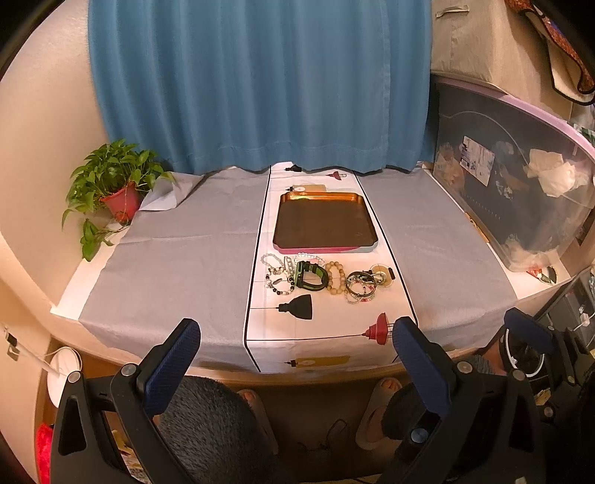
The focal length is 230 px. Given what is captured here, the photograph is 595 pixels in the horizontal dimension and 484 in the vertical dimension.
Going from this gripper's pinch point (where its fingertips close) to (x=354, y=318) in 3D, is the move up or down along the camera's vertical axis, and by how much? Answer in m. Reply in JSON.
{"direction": "down", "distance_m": 0.087}

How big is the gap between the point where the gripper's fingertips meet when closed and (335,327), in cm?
29.1

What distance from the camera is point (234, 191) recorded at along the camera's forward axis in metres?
0.77

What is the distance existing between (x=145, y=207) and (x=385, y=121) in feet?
2.97

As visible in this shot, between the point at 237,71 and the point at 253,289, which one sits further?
the point at 237,71

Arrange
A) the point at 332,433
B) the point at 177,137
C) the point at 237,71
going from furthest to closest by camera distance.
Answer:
the point at 177,137
the point at 332,433
the point at 237,71

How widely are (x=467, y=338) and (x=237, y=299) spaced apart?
556 millimetres

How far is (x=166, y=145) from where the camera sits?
700 millimetres

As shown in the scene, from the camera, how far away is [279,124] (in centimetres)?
74.6

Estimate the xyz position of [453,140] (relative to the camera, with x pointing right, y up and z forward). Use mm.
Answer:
(567, 405, 605)

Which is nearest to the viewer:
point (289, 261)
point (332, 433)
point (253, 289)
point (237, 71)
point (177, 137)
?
point (253, 289)

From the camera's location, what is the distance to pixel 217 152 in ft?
2.64

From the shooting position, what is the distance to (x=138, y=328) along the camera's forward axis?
0.39 m

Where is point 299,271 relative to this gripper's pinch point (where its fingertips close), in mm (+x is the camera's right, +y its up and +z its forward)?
(8, -4, 348)

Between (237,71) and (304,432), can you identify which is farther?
(304,432)

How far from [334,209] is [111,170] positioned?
0.75 m

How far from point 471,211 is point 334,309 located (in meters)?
0.60

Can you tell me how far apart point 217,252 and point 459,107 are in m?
0.89

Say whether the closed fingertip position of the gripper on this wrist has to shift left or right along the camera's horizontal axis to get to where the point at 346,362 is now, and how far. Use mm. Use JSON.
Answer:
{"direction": "right", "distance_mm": 109}

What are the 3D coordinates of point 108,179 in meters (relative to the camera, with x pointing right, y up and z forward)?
(-0.632, 0.245, 0.547)

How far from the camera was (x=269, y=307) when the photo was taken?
43.2cm

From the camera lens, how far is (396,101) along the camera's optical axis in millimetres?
621

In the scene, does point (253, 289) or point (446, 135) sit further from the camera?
point (446, 135)

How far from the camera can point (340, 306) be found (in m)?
0.42

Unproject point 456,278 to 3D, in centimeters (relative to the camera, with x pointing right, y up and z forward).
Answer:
(38.0, -6.2, 44.3)

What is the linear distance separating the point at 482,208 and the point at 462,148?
8.55 inches

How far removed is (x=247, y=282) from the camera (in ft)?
1.58
